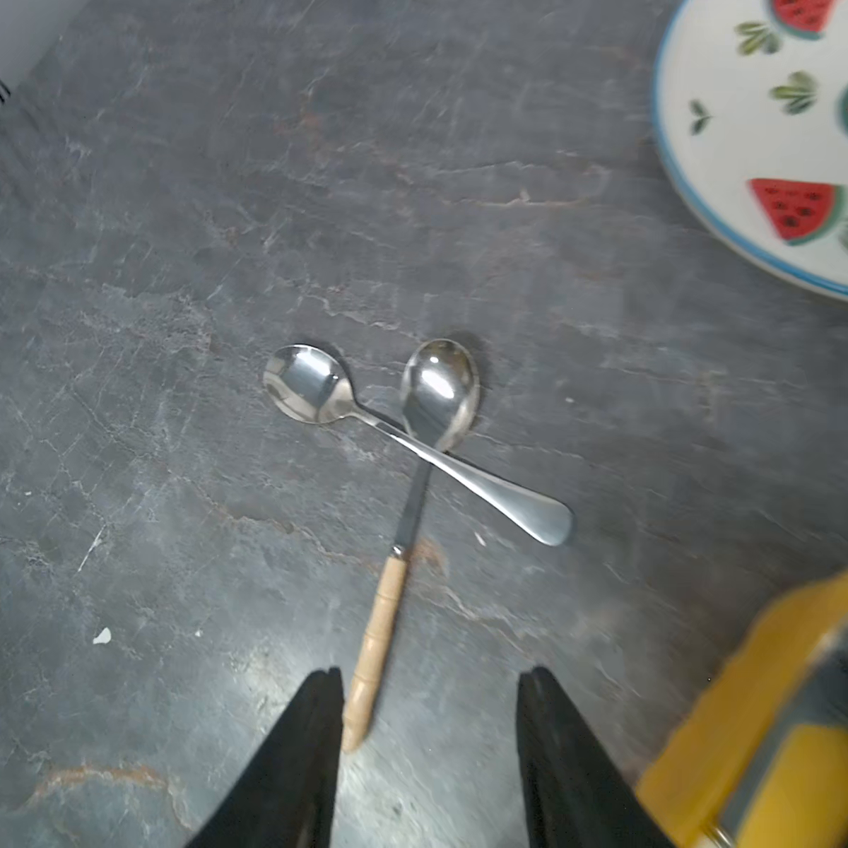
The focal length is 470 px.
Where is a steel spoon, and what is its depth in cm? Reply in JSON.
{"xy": [308, 384], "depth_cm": 24.3}
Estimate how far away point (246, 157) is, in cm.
30.3
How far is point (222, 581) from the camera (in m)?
0.235
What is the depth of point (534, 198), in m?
0.248
